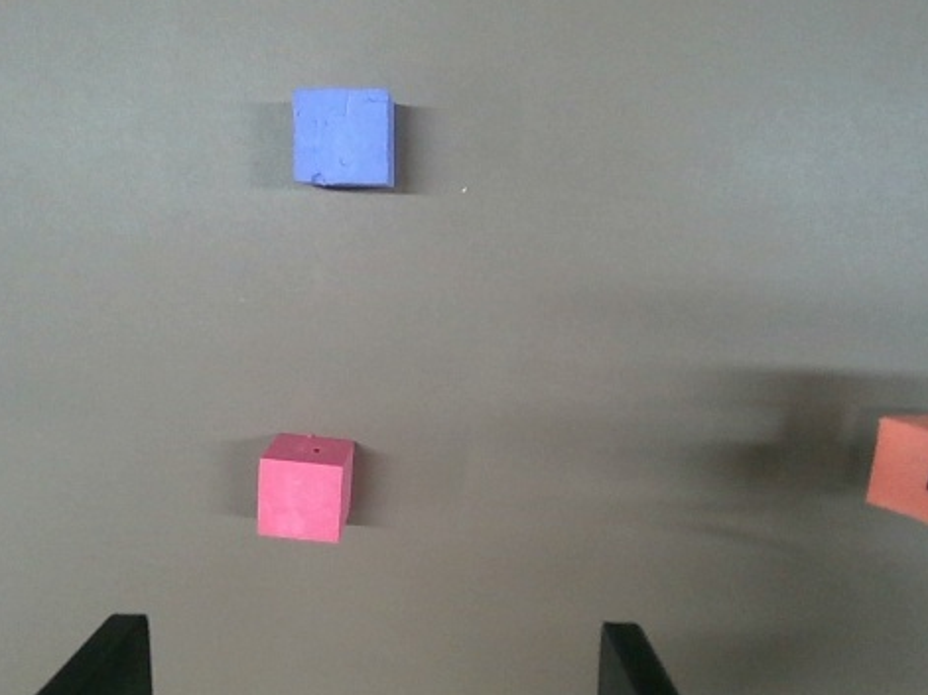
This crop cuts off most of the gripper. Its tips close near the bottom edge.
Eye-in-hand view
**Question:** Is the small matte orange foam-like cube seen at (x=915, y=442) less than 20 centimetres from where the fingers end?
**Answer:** no

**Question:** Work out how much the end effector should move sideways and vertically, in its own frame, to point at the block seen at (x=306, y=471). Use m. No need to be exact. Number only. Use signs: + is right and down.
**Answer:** [-0.07, 0.04]

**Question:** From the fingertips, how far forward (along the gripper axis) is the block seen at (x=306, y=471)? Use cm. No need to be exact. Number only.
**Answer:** 37

